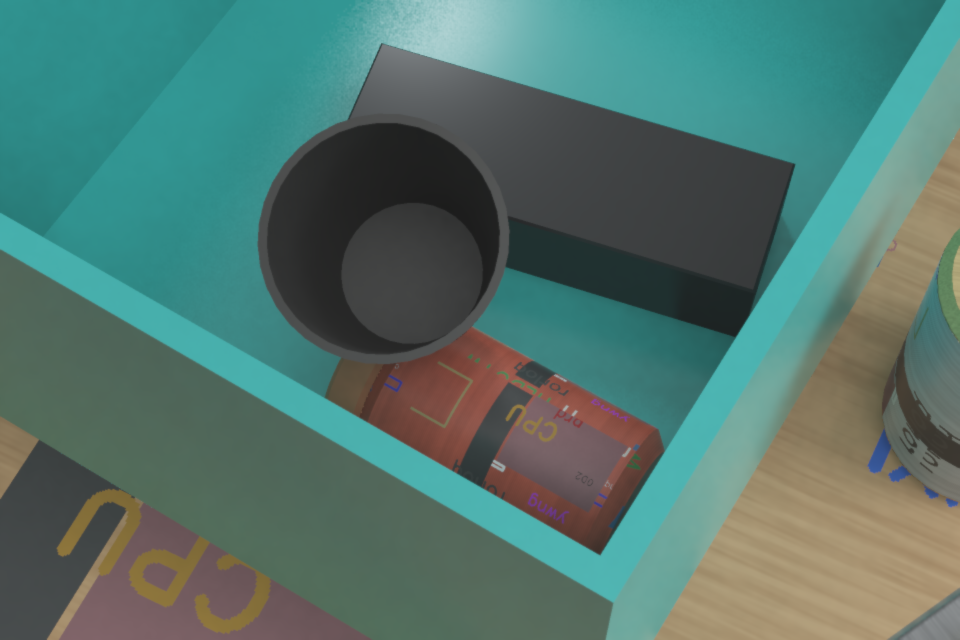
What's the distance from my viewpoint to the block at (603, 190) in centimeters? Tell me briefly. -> Somewhere near 78.7 cm.
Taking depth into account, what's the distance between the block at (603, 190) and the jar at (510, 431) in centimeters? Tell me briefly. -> Roughly 11.9 cm in a straight line.
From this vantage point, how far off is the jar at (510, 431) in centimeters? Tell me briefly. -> Roughly 71.6 cm from the viewpoint.
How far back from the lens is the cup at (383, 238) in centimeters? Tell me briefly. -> Around 73.1 cm.
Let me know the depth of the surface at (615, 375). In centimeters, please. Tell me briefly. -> Depth: 79.5 cm.
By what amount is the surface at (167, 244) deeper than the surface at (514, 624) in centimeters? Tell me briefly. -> My estimate is 17.7 cm.
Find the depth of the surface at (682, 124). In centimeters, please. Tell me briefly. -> Its depth is about 84.8 cm.
